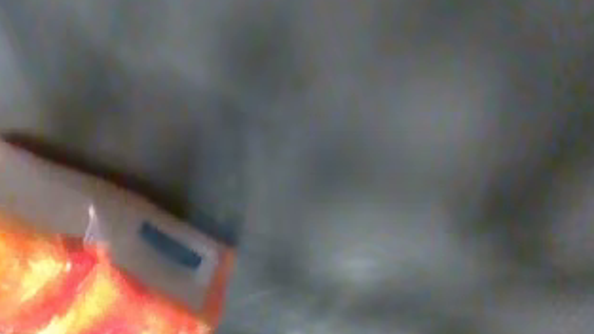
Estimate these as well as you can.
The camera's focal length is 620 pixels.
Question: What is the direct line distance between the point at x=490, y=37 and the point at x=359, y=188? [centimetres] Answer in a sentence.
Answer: The point at x=359, y=188 lies at a distance from the point at x=490, y=37 of about 3.4 centimetres.

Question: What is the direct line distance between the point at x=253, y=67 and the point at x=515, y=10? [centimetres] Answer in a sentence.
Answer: The point at x=515, y=10 lies at a distance from the point at x=253, y=67 of about 4.4 centimetres.

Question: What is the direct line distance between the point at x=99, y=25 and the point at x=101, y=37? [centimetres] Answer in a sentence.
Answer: The point at x=101, y=37 lies at a distance from the point at x=99, y=25 of about 0.2 centimetres.

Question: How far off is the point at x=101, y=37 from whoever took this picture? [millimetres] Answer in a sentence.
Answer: The z-distance from the camera to the point at x=101, y=37 is 112 millimetres.

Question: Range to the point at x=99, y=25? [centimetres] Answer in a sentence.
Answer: The point at x=99, y=25 sits 11.1 centimetres from the camera.

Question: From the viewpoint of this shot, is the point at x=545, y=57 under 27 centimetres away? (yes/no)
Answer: Yes

